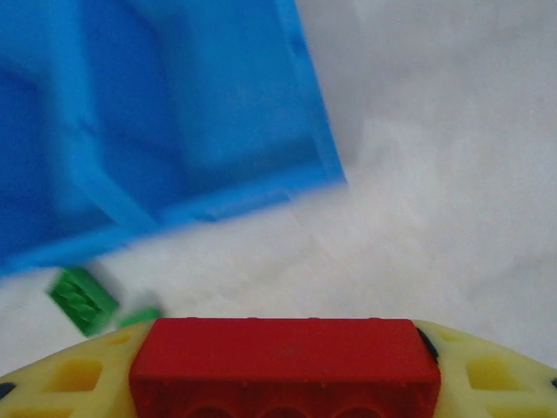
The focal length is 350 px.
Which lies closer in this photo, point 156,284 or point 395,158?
point 395,158

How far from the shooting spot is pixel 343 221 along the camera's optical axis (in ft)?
0.926

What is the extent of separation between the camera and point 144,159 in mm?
269

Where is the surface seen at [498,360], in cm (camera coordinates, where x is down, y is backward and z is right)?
(3.0, -7.0, 4.4)

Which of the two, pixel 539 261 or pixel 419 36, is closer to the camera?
pixel 539 261

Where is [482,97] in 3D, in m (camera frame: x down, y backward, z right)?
(-0.085, -0.267, 0.155)

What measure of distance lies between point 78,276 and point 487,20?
0.410 m

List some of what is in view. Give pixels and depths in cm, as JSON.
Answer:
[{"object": "red brick", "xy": [284, 363], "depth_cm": 6.6}, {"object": "blue bin", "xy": [245, 196], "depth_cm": 24.3}]

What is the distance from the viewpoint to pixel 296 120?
0.301 meters

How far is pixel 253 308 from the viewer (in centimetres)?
29.3

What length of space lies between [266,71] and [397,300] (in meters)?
0.223

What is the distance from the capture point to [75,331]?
336mm

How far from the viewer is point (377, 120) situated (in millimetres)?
285

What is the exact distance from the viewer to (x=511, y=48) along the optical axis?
0.871ft

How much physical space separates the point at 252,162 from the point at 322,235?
8.9cm

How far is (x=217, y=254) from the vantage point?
0.307 metres

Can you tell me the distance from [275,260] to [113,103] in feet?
0.564

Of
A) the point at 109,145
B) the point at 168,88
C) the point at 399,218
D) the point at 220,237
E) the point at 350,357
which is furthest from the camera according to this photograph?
the point at 168,88
